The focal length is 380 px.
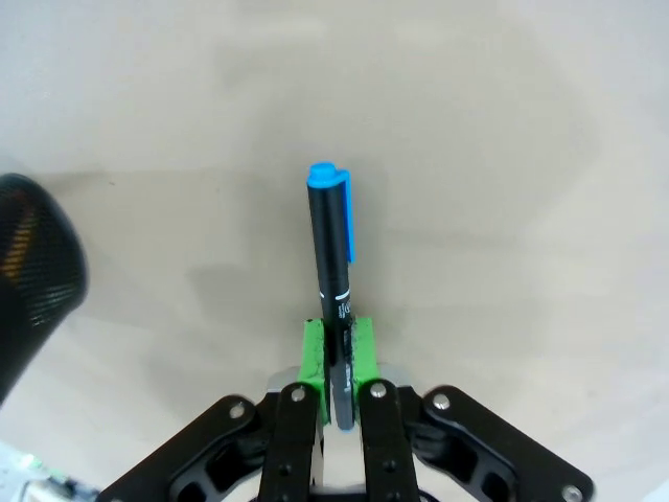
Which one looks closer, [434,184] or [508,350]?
[434,184]

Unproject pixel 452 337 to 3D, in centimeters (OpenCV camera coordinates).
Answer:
(5.1, 3.4, 15.8)

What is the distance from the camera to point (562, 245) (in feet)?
0.430

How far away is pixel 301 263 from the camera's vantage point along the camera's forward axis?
142mm

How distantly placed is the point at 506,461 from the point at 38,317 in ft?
0.564

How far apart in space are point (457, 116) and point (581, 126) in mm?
47

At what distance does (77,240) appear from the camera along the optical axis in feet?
0.467

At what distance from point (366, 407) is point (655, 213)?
0.144m

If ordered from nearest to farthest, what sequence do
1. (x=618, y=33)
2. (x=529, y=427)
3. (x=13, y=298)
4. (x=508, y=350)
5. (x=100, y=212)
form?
(x=618, y=33) → (x=13, y=298) → (x=100, y=212) → (x=508, y=350) → (x=529, y=427)

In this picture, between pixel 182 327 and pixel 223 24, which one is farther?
pixel 182 327

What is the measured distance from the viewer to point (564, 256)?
13.4 cm

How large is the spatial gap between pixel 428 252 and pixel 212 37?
0.105 meters

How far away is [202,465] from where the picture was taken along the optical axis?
8.0cm

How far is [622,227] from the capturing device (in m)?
0.125

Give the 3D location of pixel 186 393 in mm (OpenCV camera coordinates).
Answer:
(-83, 75, 191)

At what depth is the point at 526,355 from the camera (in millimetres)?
163

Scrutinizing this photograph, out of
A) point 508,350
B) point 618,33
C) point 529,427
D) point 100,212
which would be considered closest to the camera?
point 618,33

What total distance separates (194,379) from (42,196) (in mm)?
119

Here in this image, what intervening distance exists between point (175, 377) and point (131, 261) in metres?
0.072

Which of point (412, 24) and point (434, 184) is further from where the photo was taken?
point (434, 184)

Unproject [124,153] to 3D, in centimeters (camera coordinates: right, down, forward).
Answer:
(-7.7, -3.9, 12.0)

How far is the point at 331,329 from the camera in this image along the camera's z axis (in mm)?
135

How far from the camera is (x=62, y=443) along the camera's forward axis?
0.262 m
